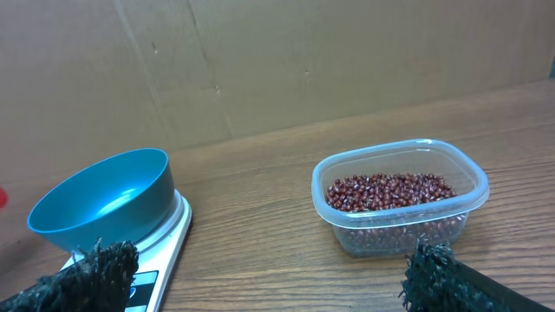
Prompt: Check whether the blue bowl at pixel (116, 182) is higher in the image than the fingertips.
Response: Yes.

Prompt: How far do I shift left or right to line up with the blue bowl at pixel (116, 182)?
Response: Roughly 24.4 centimetres left for the blue bowl.

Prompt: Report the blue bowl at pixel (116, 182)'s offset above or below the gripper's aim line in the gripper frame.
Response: Move 14.4 centimetres down.

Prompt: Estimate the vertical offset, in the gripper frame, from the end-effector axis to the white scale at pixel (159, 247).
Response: Go 17.6 centimetres down.

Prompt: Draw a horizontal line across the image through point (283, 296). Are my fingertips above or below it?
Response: The fingertips appear above point (283, 296) in the image.

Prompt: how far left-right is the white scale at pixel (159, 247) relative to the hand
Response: I'd say 14.4 centimetres left.

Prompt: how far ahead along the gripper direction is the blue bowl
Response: 29.7 centimetres from the fingertips.

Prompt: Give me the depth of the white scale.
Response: Its depth is about 34.5 centimetres.

